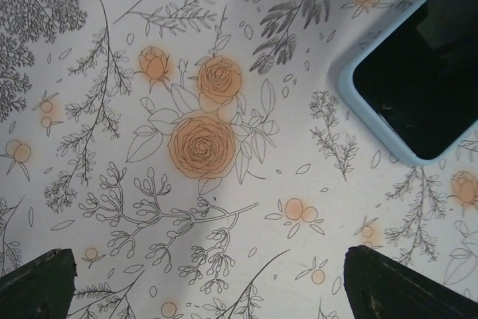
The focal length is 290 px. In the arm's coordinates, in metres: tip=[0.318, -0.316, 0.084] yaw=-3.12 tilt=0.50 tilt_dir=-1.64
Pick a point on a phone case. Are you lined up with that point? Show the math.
Phone case: at (376, 123)
Where the gripper would land: (202, 225)
Offset right in the picture ~ 0.100 m
Offset up in the picture ~ 0.058 m
Picture right, in the arm's axes = (cos(yaw), sin(yaw)) = (cos(-3.12), sin(-3.12)) = (-1.000, -0.022)
Picture up, in the arm's axes = (-sin(yaw), cos(yaw)) = (0.022, -1.000)
Move = offset right * picture right + offset up * picture up = 0.100 * (-1.000, -0.022) + 0.058 * (0.022, -1.000) = (-0.099, -0.060) m
Target = tip + move = (0.318, -0.316) + (-0.099, -0.060) = (0.219, -0.376) m
Length of the move = sqrt((-0.099)**2 + (-0.060)**2) = 0.116 m
Lined up (within 0.02 m)? 0.116 >= 0.02, so no
